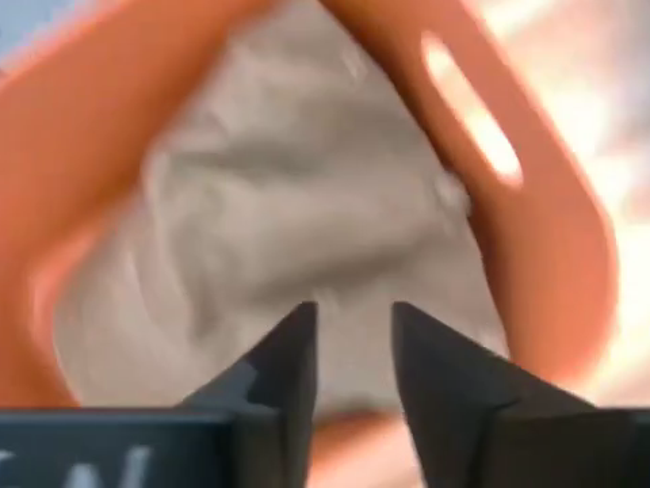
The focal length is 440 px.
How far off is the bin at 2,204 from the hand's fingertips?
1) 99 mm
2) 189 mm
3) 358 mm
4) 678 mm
2
